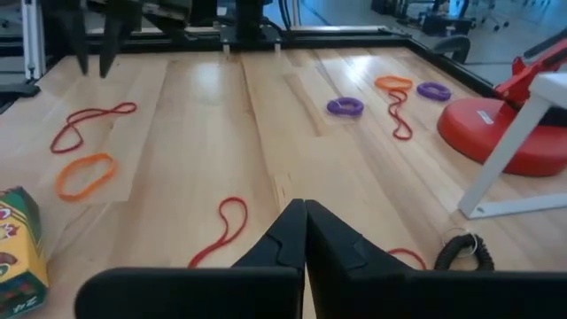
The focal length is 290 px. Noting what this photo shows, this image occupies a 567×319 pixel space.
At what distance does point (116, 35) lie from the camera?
288 mm

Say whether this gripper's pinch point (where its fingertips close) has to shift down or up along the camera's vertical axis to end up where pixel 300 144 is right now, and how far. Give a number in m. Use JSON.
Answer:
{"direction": "up", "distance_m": 0.038}

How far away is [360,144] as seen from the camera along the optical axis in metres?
0.356

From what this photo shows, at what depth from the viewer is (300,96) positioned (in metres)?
0.453

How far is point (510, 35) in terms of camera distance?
373.2 centimetres

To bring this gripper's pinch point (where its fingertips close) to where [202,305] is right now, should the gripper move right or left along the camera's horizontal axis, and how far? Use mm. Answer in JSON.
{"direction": "left", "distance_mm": 20}

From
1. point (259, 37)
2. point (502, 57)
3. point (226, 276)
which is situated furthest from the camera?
point (502, 57)

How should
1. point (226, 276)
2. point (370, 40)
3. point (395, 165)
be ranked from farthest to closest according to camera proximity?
point (370, 40) > point (395, 165) > point (226, 276)

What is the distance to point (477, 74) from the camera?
0.506 meters

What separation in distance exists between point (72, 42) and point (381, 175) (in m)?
0.340

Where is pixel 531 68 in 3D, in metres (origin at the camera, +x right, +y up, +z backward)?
(0.288, 0.107, -0.328)

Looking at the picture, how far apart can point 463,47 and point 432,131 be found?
0.331m

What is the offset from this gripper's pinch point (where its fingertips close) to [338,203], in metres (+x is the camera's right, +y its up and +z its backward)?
(0.045, -0.023, -0.170)

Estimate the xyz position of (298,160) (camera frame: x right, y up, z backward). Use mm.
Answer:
(19, 0, -328)

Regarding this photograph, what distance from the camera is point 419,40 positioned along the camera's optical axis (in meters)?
0.650

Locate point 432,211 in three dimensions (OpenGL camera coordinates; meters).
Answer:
(0.146, -0.049, -0.276)

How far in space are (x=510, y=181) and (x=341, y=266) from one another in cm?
35.1

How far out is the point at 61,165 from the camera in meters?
0.305

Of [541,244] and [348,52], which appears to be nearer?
[541,244]

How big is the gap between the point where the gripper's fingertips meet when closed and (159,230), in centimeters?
18.4

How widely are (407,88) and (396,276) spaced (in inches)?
20.20

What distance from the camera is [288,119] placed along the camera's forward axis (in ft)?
1.301

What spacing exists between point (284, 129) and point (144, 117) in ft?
0.622

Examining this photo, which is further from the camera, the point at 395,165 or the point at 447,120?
the point at 447,120

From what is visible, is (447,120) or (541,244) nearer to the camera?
(541,244)

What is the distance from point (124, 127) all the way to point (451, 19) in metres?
4.290

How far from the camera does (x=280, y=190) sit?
0.289 metres
